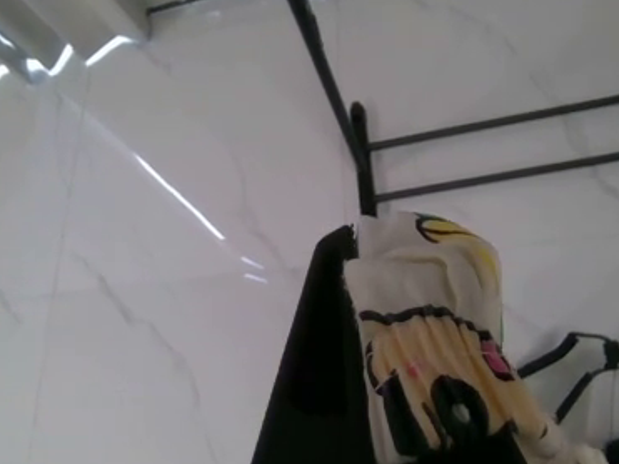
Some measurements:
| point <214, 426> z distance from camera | 1.17 m |
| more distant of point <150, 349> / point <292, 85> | point <292, 85> |
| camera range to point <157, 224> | 1.43 m |
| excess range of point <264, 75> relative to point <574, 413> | 0.75 m |
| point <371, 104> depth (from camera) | 1.40 m |
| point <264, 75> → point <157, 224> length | 0.51 m |
